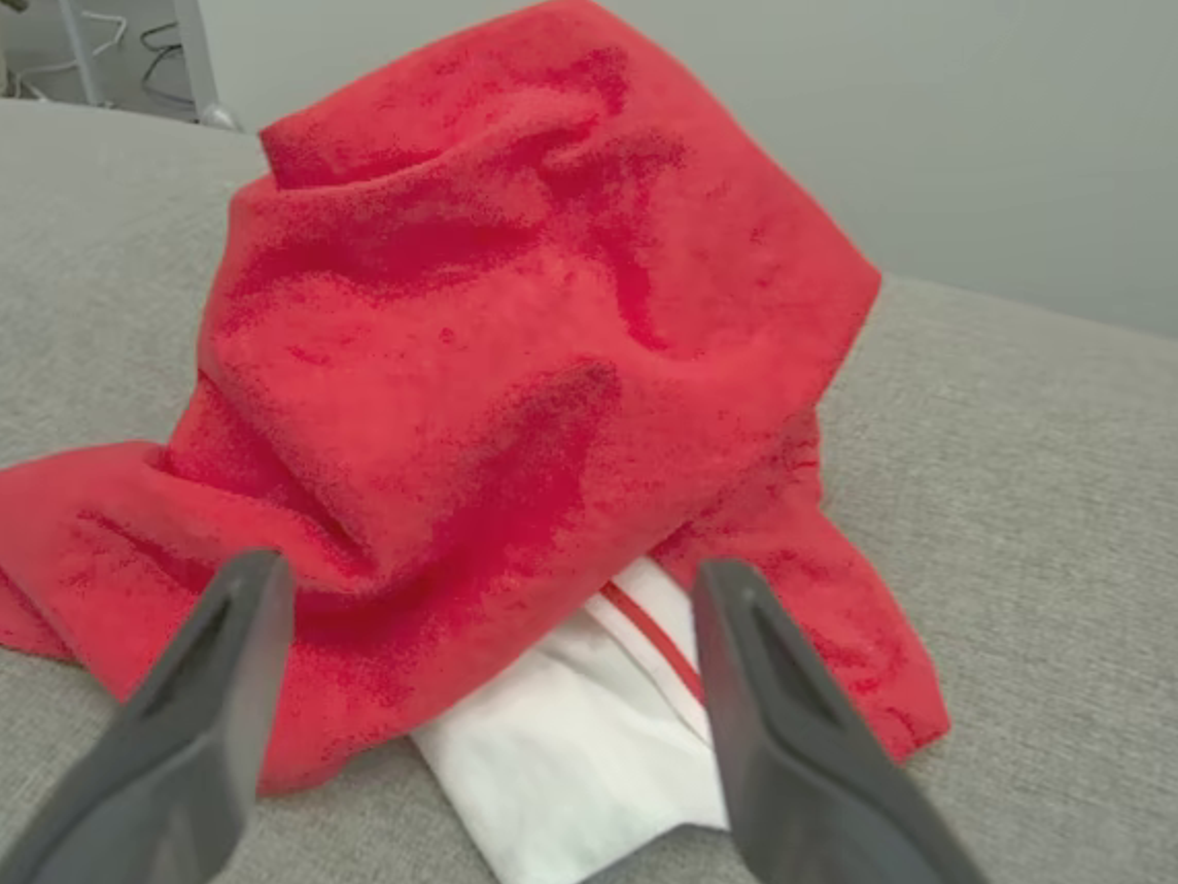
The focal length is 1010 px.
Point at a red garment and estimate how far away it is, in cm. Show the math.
Location: (540, 303)
Edge pixels: (373, 72), (410, 726)
Size in the image = √((410 - 373)² + (726 - 72)²) = 655 px
Actual size ≈ 14.3 cm
Distance = focal length · actual size / size in the image = 1010 · 14.3 / 655 = 22.1 cm
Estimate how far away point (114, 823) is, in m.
0.074
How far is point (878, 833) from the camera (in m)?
0.073
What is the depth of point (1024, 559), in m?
0.251
